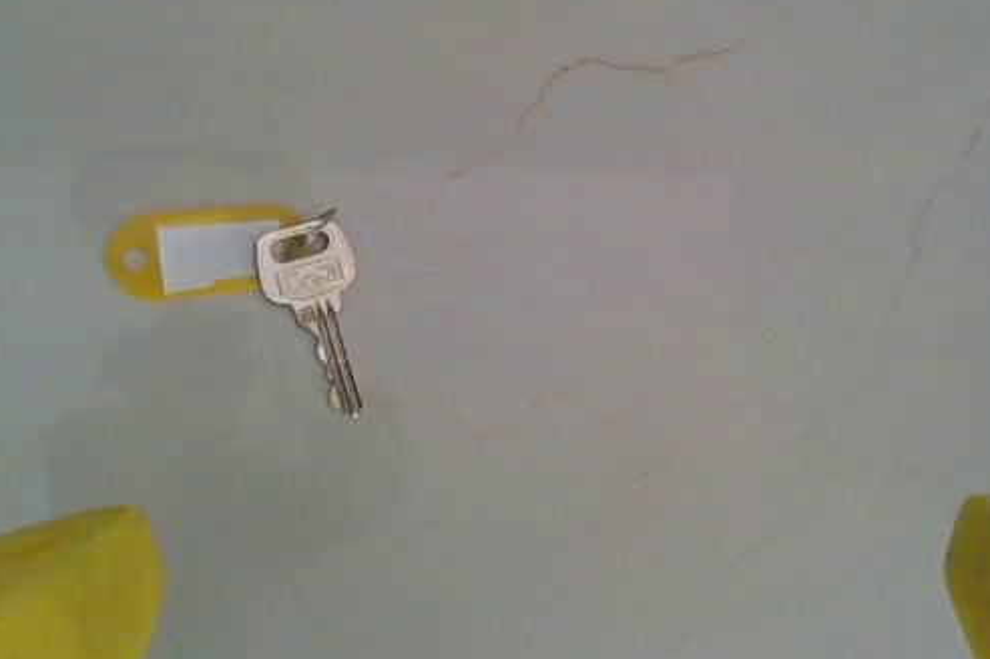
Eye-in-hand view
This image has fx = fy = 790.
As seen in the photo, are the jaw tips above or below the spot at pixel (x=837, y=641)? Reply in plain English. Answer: In the photo, the jaw tips are above the spot at pixel (x=837, y=641).
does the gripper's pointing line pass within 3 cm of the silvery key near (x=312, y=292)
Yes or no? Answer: No.
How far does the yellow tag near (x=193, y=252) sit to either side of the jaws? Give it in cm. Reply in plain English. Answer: It comes to 8.9 cm to the left.
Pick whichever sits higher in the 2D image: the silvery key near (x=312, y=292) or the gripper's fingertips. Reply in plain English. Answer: In the 2D image, the silvery key near (x=312, y=292) appears higher than the gripper's fingertips.
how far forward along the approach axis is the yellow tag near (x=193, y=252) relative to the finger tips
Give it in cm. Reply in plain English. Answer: Close to 10.9 cm.
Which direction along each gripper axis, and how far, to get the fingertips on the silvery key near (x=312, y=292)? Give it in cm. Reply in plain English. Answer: It's 6.2 cm to the left, 3.0 cm down and 11.4 cm forward in the gripper's frame.
